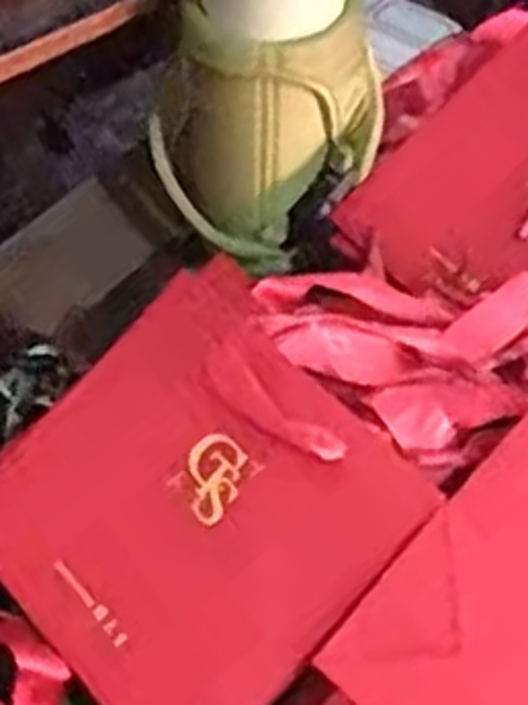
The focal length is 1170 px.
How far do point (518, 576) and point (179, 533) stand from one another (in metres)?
0.12

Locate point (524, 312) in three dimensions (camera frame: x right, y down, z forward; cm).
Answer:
(11.0, -1.8, 51.1)

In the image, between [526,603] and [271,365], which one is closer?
[526,603]

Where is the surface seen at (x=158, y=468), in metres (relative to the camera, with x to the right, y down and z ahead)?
(-0.041, 0.044, 0.454)

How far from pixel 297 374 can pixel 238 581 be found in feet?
0.26

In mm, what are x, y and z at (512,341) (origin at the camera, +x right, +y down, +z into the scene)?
(104, -5, 506)

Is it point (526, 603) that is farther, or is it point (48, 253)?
point (48, 253)

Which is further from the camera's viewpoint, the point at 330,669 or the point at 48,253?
the point at 48,253

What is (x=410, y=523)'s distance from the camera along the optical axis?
42.2cm

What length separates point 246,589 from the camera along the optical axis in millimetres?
439

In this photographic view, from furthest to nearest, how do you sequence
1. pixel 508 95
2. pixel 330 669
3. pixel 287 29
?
pixel 508 95 > pixel 287 29 > pixel 330 669

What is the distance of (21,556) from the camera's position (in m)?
0.46

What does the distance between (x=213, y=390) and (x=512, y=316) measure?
5.48 inches

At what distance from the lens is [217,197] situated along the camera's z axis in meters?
0.57

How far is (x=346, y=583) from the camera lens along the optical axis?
42.4 centimetres

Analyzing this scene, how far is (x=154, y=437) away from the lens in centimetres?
45.6

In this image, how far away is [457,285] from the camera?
1.751ft

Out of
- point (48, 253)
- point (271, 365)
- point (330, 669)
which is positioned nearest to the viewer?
point (330, 669)

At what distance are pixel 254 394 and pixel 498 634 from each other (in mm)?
119

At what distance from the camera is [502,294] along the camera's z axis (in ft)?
1.68

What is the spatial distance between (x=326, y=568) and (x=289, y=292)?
12.5cm

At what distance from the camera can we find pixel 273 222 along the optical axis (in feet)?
1.89

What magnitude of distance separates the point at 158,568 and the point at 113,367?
8.0 centimetres
